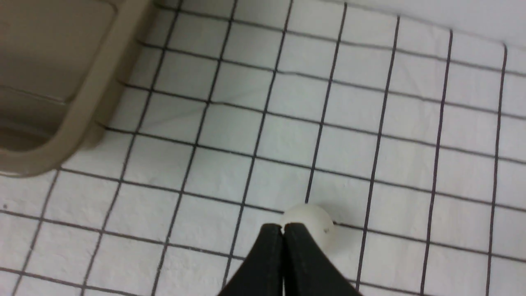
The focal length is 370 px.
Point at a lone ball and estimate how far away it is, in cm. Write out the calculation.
Position in the image: (317, 221)
Opposite edges: (286, 211), (333, 235)
Apparent span = √((333 - 286)² + (235 - 211)²) = 53 px
Real span ≈ 3.4 cm
Depth = focal length × real span / apparent span = 370 × 3.4 / 53 = 23.7 cm
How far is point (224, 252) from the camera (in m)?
0.241
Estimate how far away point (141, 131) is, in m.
0.239
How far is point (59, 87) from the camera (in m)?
0.238
